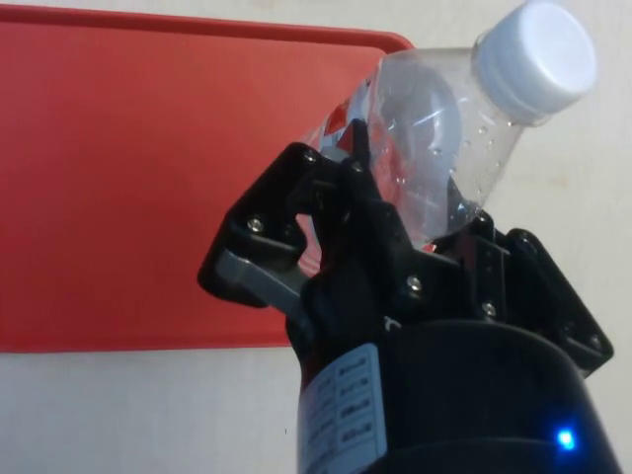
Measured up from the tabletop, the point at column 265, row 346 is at 0.7 inches.
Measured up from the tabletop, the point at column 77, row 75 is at 0.0 inches.
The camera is 19.8 inches above the tabletop.
